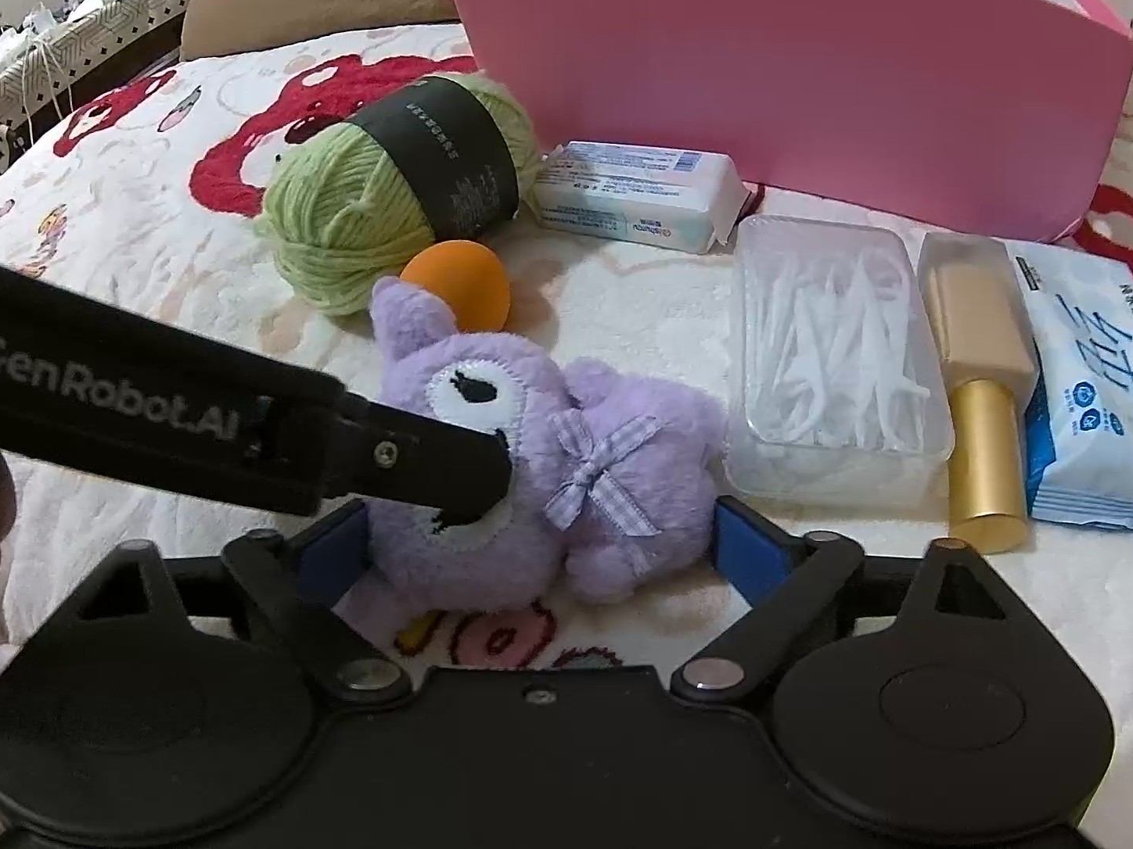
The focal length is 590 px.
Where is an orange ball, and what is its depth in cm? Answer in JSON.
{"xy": [461, 271], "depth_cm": 19.3}
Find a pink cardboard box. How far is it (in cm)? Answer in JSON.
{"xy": [900, 56], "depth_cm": 15.6}
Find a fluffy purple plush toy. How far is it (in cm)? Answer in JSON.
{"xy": [613, 490], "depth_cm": 13.2}
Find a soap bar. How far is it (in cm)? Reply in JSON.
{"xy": [665, 198], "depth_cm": 21.2}
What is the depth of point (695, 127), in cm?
23.0
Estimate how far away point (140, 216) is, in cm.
34.0
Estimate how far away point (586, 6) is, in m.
0.20
